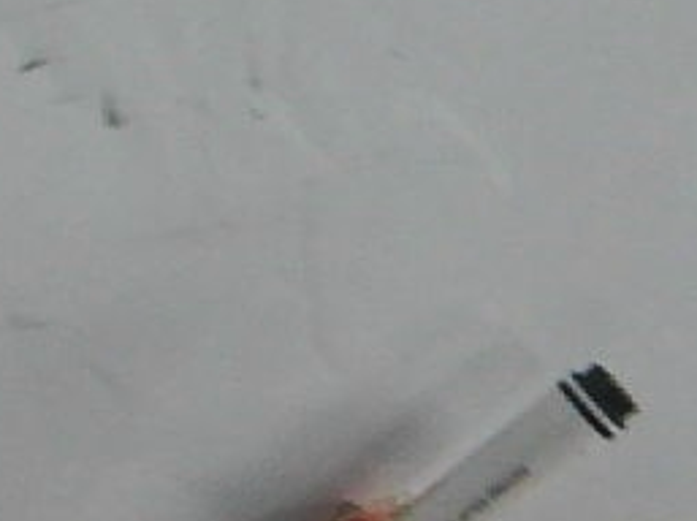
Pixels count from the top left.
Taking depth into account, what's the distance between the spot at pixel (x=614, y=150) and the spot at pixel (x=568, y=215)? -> 1.6 centimetres.
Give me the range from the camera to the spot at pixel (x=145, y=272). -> 26.0 centimetres.
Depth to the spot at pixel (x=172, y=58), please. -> 24.1 centimetres.
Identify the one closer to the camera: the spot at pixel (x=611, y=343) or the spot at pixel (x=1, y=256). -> The spot at pixel (x=1, y=256).
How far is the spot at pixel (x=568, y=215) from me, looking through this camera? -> 27.9 centimetres.
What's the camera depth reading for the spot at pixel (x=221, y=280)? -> 26.5 centimetres.
